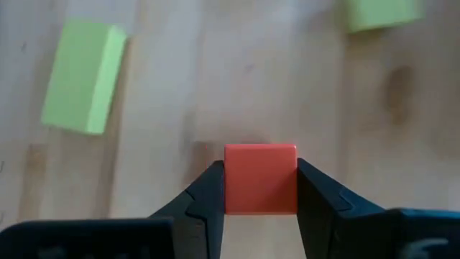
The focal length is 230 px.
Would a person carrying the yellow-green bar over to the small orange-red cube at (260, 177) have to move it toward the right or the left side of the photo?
right
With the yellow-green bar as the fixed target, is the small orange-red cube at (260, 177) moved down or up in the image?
up
